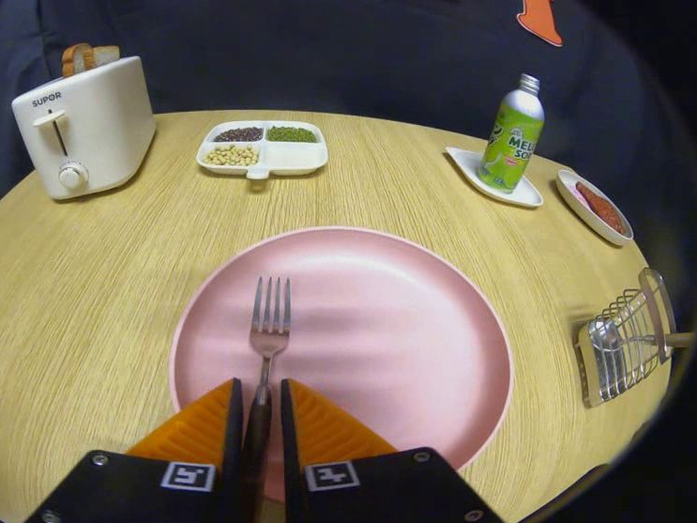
1. The wooden table near (57,304) to the point at (205,141), how far, in inches? Answer in JSON.
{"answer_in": 11.1}
2. Is the point at (189,383) more distant from the camera than 2 inches? Answer in JSON.
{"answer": true}
3. Is distance camera to the point at (263,47) smaller than 40 inches? Answer in JSON.
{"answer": true}
4. Give me the range from the camera to the fork near (268,328). In inches, please. Answer in JSON.
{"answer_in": 7.0}
